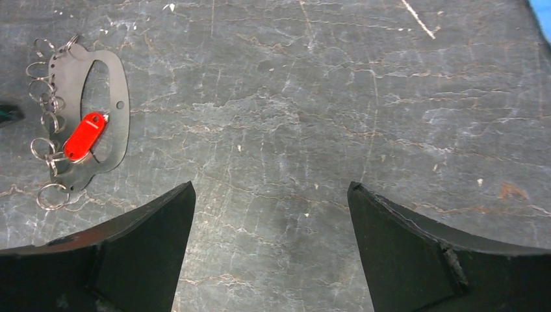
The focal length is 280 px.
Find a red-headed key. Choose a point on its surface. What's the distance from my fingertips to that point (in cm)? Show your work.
Where the fingertips would meet: pixel (271, 188), depth ~ 15.0 cm
Red-headed key: pixel (81, 141), depth ~ 26.1 cm
Ahead = object depth - fingertip depth = 26.1 - 15.0 = 11.1 cm
Right of the fingertips ~ -17.9 cm
Down from the fingertips ~ -3.1 cm
Total distance = sqrt(ahead**2 + right**2 + down**2) = sqrt(11.1**2 + (-17.9)**2 + (-3.1)**2) = 21.3 cm
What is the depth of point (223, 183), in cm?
24.0
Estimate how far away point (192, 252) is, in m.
0.23
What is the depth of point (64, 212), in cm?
25.8
